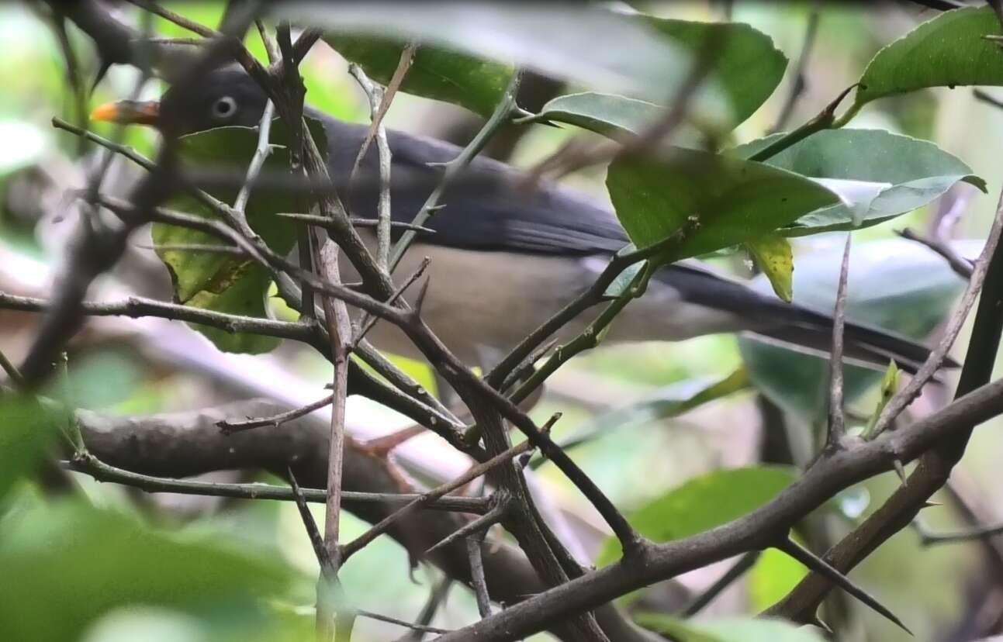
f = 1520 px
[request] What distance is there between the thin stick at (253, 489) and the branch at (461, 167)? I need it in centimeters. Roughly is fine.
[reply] 9 centimeters
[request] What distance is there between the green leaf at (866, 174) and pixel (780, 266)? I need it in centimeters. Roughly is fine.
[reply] 3 centimeters
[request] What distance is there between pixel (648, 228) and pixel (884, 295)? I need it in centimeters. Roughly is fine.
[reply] 22 centimeters
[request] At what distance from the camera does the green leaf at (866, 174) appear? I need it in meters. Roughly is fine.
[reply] 0.38 meters
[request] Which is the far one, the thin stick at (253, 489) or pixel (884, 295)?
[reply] pixel (884, 295)
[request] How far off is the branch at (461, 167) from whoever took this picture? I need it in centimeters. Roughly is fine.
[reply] 37 centimeters
